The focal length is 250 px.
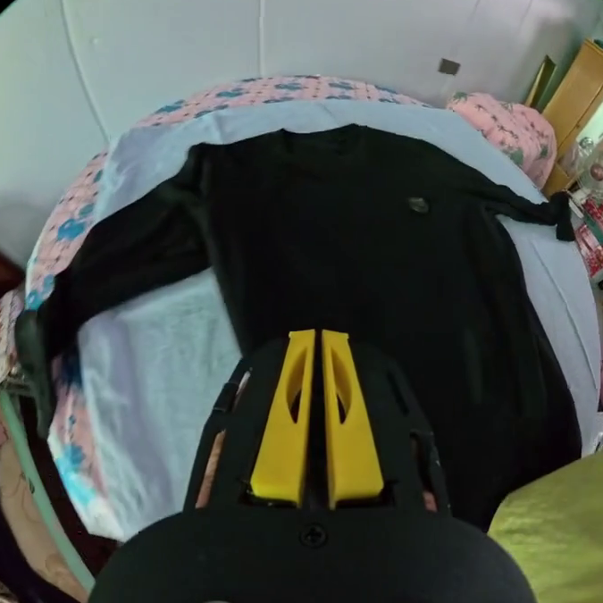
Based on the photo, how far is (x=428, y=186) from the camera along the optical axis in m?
0.500

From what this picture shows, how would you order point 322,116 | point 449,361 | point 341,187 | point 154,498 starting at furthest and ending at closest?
point 322,116, point 341,187, point 449,361, point 154,498

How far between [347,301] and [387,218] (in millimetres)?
195

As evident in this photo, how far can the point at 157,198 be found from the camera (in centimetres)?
43.7

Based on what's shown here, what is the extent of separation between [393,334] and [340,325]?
8.0cm

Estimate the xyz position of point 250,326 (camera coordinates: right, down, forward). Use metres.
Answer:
(-0.066, 0.031, 0.321)

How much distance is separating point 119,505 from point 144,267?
361 mm

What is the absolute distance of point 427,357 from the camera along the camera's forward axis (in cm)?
33.5

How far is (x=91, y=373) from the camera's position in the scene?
0.287 m

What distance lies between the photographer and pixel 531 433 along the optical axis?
28.6 centimetres

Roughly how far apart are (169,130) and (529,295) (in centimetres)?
99.9

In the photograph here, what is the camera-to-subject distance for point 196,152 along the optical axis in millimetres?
447

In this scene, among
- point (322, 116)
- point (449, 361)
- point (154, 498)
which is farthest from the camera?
point (322, 116)

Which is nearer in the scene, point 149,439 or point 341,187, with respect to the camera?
point 149,439

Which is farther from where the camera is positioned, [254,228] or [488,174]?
[488,174]

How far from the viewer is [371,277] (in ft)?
1.254

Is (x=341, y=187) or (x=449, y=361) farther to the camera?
(x=341, y=187)

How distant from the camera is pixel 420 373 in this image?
32.5 centimetres

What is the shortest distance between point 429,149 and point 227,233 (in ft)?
1.878

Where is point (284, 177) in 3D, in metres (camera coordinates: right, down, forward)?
(-0.034, -0.241, 0.465)

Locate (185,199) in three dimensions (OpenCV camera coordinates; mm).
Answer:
(-208, -188, 418)

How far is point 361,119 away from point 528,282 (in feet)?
2.057

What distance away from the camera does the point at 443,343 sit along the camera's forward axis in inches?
13.62
